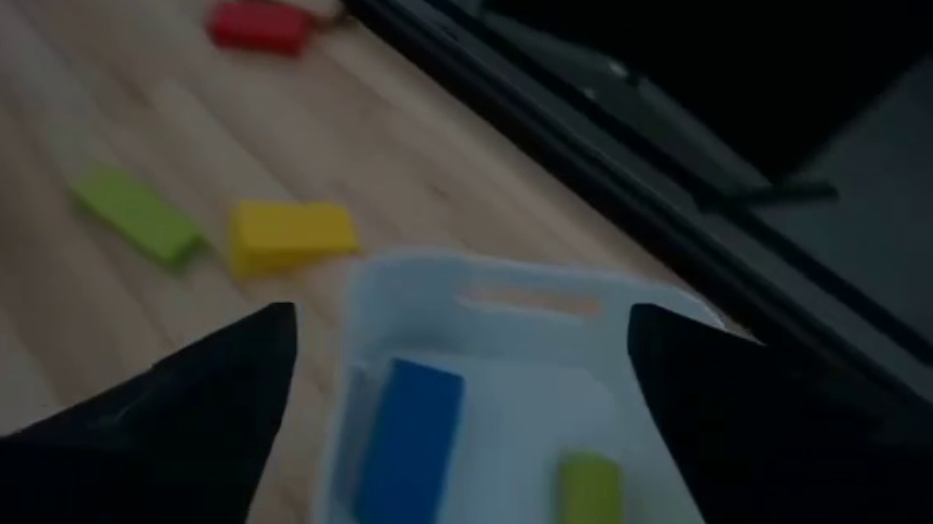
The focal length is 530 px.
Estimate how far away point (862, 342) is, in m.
0.279
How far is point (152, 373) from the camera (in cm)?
7.4
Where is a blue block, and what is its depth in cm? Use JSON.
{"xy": [406, 420], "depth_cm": 20.7}
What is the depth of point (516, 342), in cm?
23.8
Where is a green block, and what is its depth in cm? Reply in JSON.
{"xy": [588, 489], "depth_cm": 21.7}
